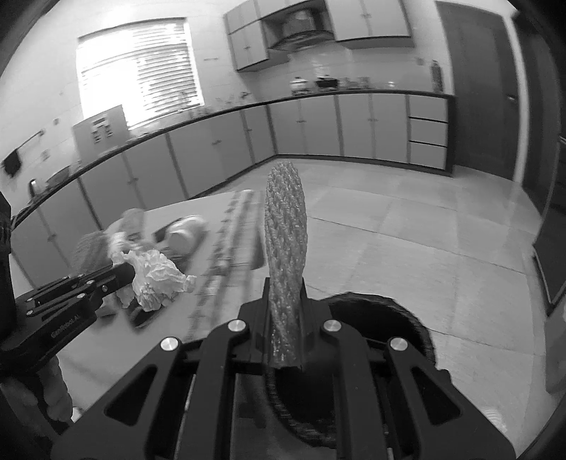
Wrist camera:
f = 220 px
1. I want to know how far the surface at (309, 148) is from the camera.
2.37 m
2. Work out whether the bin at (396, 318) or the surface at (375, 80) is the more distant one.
the surface at (375, 80)
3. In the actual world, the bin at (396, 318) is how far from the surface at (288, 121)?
2.43 m
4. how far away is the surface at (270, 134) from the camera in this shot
2.53 m
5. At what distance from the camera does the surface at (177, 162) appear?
1.72 m
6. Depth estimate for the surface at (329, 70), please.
2.09 m
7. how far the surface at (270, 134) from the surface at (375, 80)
1.47 m
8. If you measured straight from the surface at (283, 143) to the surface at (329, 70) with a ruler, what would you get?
1.14 m
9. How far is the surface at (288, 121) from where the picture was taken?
2.32 m
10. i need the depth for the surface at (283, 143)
2.54 m
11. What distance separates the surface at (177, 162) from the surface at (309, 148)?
1.45 m
